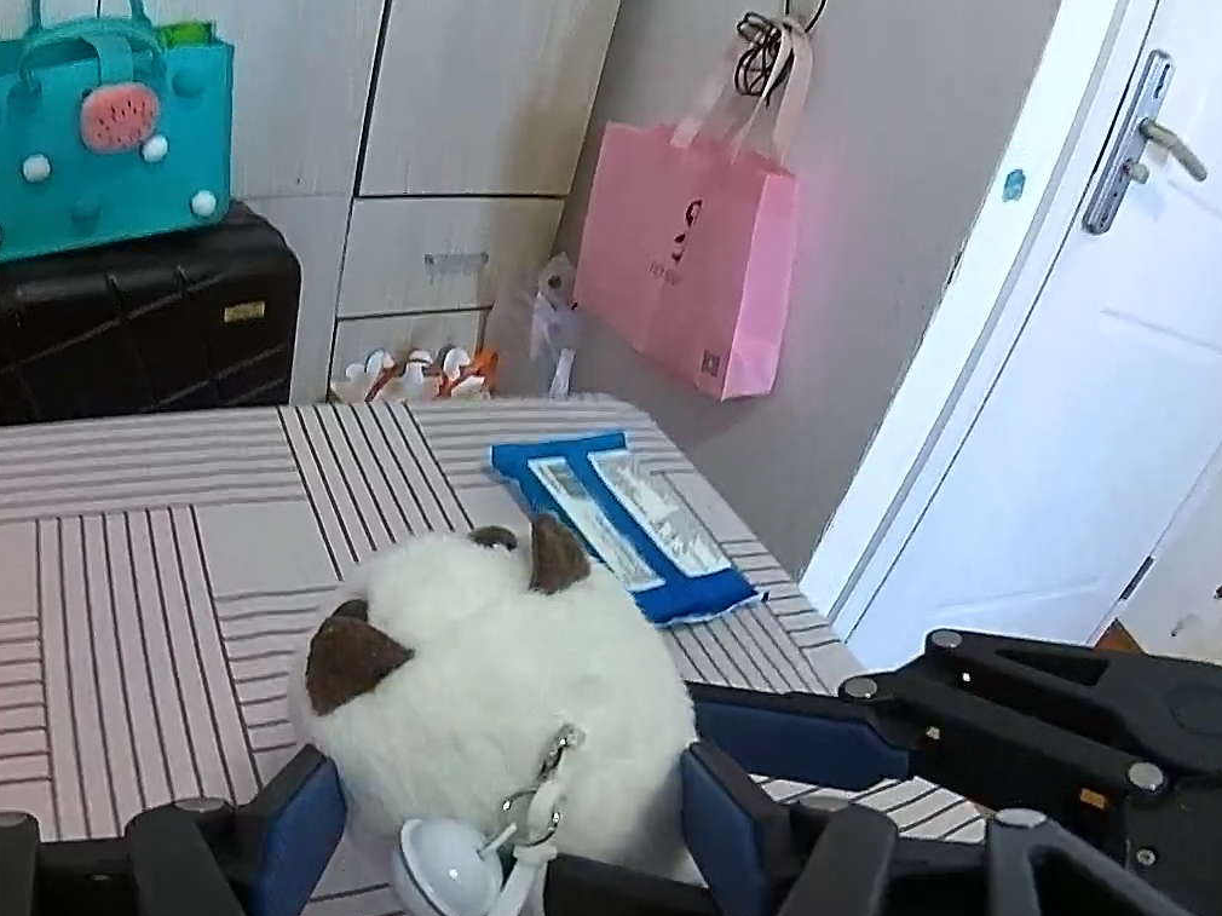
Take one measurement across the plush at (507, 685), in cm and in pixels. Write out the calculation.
Actual size ≈ 6.9 cm
Endpoints: (305, 667), (689, 703)
Size in the image = √((689 - 305)² + (703 - 667)²) = 386 px
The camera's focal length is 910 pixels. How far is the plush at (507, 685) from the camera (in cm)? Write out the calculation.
Depth = focal length · actual size / size in the image = 910 · 6.9 / 386 = 16.3 cm
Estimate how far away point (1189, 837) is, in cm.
11.7
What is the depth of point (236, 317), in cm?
89.8
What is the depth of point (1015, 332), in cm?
83.1
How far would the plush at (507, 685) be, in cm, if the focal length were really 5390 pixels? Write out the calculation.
Depth = focal length · actual size / size in the image = 5390 · 6.9 / 386 = 96.3 cm
